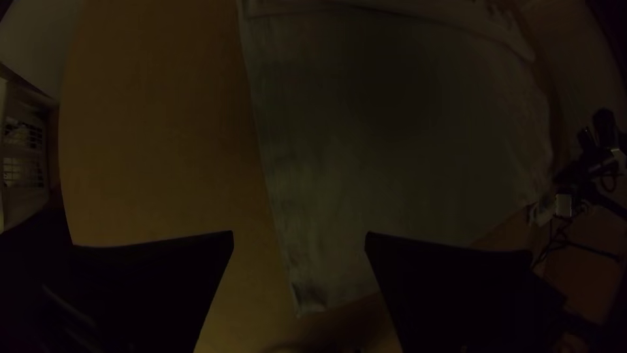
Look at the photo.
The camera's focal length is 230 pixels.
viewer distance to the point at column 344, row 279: 19.8 centimeters
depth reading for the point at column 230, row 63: 18.9 centimeters
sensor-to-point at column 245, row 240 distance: 18.9 centimeters
